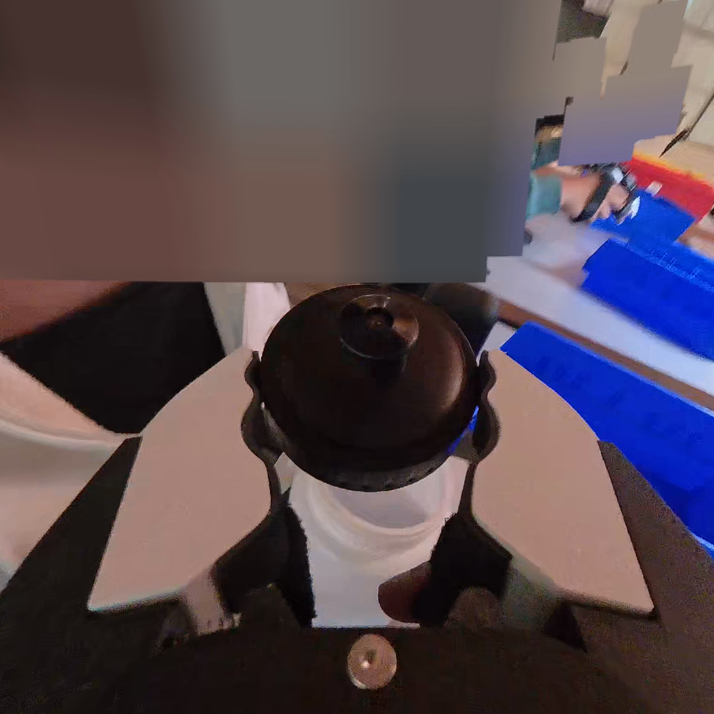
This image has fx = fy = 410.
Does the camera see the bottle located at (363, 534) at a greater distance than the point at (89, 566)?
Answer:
Yes
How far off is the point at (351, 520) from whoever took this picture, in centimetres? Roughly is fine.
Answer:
About 15 centimetres
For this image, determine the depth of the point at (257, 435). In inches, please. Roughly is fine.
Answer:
About 4 inches
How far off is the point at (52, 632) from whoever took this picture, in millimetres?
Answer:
About 56 millimetres
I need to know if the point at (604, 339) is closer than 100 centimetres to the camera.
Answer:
Yes
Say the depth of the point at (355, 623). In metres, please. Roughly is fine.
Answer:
About 0.18 metres
